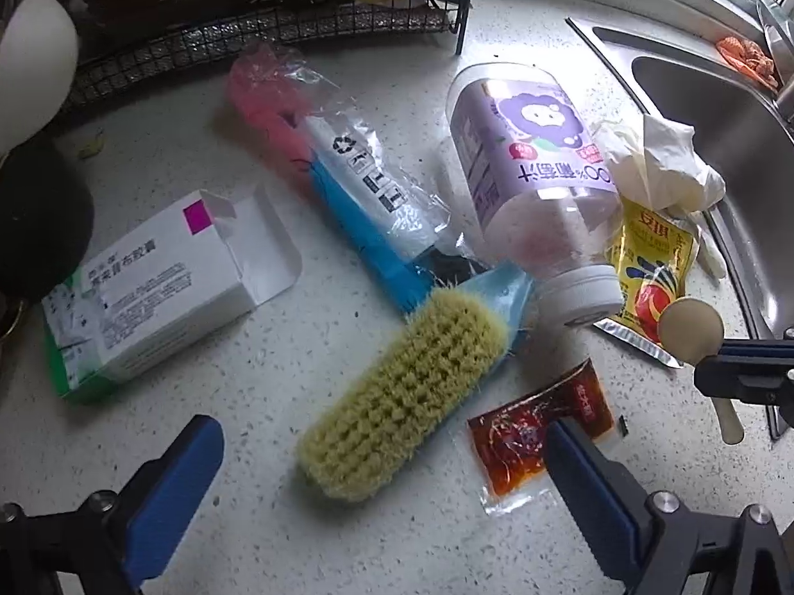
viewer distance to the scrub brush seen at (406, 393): 128 mm
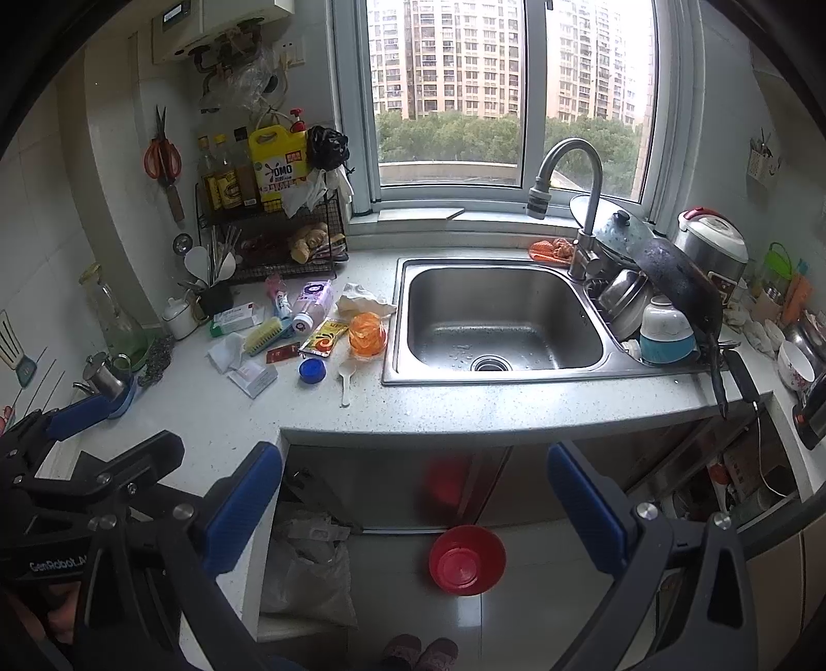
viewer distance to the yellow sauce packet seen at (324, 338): 553 mm
